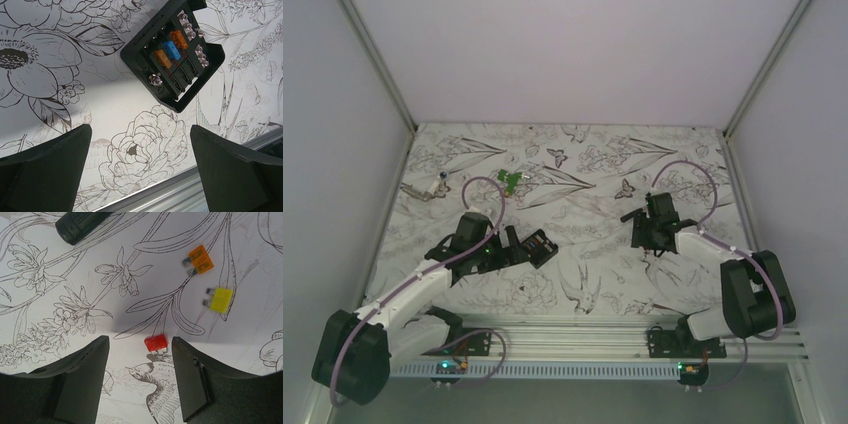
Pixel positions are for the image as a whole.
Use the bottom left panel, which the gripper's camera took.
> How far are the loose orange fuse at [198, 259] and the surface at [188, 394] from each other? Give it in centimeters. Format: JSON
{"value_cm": 9.5}
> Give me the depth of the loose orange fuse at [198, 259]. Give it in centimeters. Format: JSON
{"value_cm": 13.0}
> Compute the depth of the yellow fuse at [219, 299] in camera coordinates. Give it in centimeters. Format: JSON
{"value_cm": 13.7}
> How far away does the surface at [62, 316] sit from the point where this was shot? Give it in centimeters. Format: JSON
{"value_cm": 16.0}
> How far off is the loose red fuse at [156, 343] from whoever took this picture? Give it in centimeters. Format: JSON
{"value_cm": 15.8}
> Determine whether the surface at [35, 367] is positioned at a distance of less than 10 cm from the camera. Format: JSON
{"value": false}
